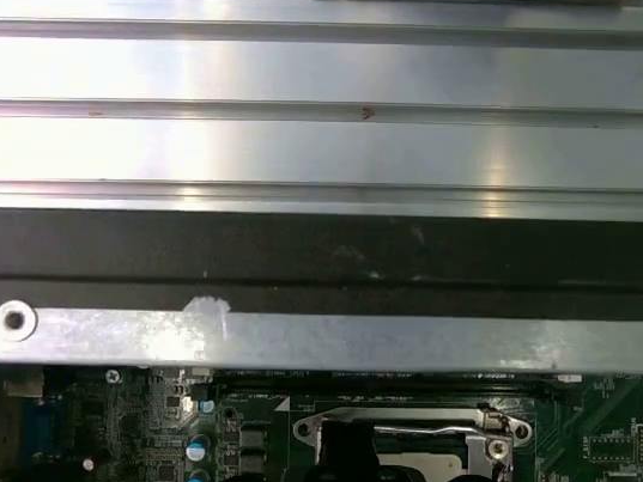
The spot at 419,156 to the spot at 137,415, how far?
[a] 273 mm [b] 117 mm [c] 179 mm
c

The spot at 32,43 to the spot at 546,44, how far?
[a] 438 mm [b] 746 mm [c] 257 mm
c

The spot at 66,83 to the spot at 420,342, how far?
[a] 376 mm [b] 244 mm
b

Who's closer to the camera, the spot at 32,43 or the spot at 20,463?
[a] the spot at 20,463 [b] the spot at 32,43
a

